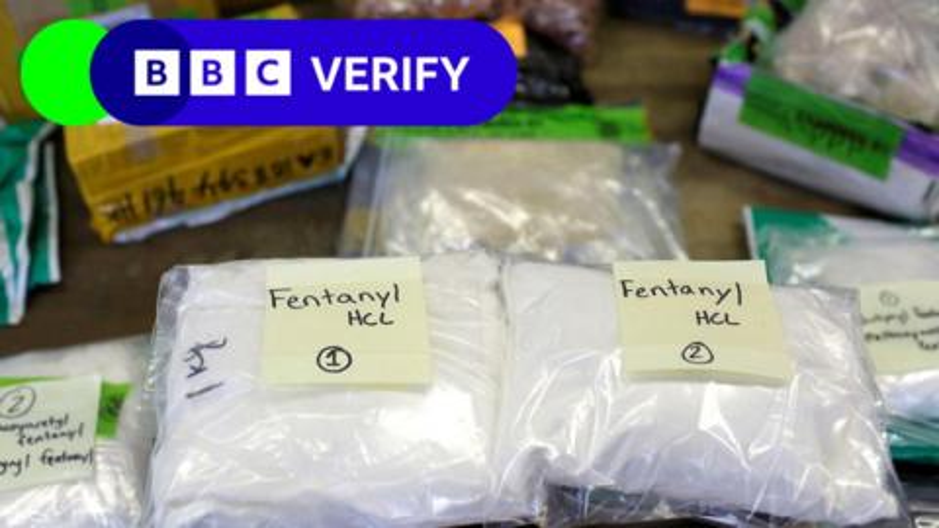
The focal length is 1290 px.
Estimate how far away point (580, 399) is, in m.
0.568
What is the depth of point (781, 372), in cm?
56.7
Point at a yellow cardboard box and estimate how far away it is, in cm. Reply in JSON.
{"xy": [188, 167], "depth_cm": 75.5}
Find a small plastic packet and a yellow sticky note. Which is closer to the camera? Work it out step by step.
Small plastic packet: at (515, 200), depth: about 79.0 cm
Yellow sticky note: at (701, 321), depth: about 58.2 cm
Comparison: 58.2 < 79.0
Answer: yellow sticky note
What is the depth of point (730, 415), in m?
0.561
